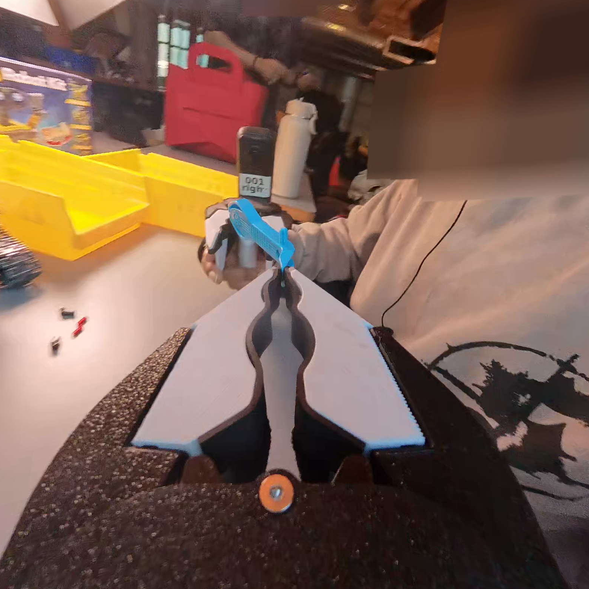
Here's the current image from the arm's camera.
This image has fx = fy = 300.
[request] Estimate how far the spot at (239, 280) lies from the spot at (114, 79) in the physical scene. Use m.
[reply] about 0.888 meters
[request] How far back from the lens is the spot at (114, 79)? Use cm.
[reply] about 86.8 centimeters
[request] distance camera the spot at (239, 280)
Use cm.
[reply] about 38.8 centimeters
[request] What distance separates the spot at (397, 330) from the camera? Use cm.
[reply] about 35.6 centimeters
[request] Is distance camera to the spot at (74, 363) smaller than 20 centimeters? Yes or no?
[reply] no
